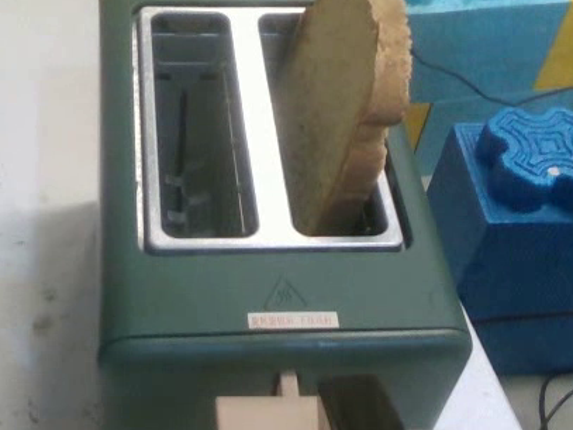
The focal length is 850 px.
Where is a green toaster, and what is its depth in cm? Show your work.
Pixel: (220, 298)
Edges: (102, 250), (439, 250)
Size in the image = 439 - 102 = 337 px
Physical size ~ 12.3 cm
Distance from the camera = focal length * physical size / size in the image = 850 * 12.3 / 337 = 31.0 cm
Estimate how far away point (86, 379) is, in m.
0.454
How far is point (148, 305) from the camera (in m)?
0.288
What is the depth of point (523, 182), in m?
0.861
